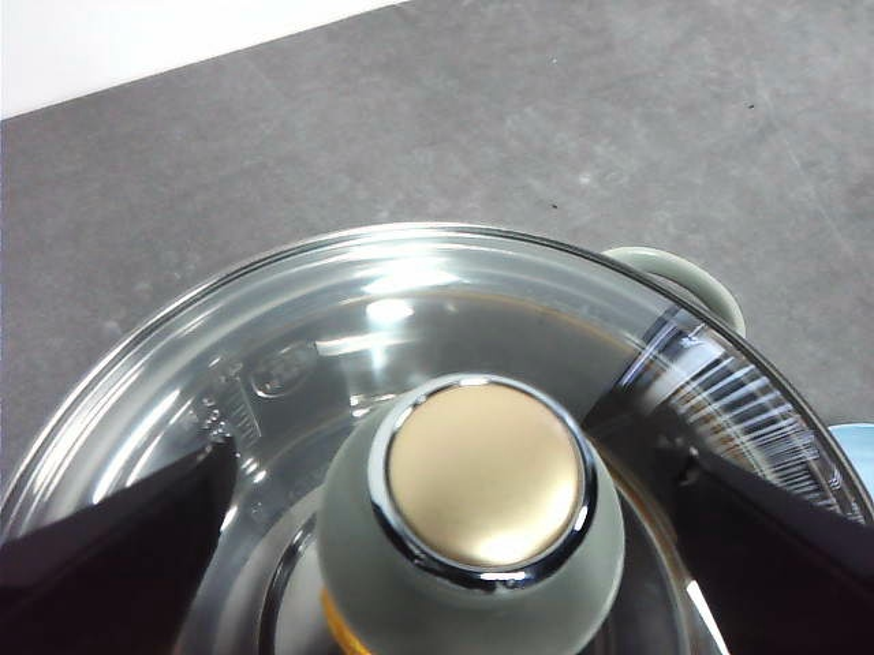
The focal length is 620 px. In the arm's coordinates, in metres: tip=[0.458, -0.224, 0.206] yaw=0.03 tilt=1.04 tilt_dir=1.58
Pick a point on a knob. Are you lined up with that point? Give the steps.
Knob: pixel (478, 471)
Going straight down, the gripper lands at: (446, 453)
Gap right in the image ~ 0.007 m
Gap up in the image ~ -0.005 m
Image right, in the arm's axes = (cos(yaw), sin(yaw)) = (cos(0.03), sin(0.03)) = (1.000, 0.030)
Image up, in the arm's axes = (-sin(yaw), cos(yaw)) = (-0.030, 1.000)
Move = gap right * image right + gap up * image up = 0.007 * (1.000, 0.030) + (-0.005) * (-0.030, 1.000) = (0.007, -0.005) m
Target = tip + move = (0.458, -0.224) + (0.007, -0.005) = (0.465, -0.229) m
Distance to move = sqrt(0.007**2 + (-0.005)**2) = 0.009 m
Lined up (within 0.02 m)? 0.009 < 0.02, so yes
